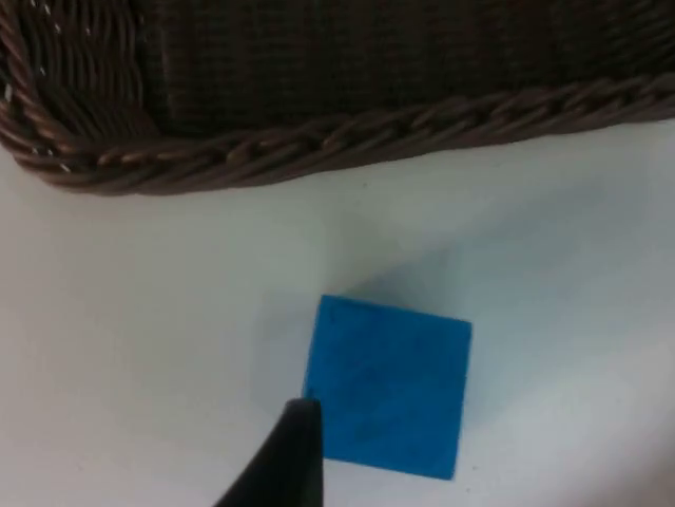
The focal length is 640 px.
shallower of the blue cube at pixel (389, 386) and the spot at pixel (132, 78) - the blue cube at pixel (389, 386)
measured distance the blue cube at pixel (389, 386) to the spot at pixel (308, 246) - 7.6 centimetres
distance between the spot at pixel (44, 482) and the spot at pixel (280, 350) - 9.4 centimetres
viewer distance to the spot at pixel (308, 246) - 25.4 centimetres
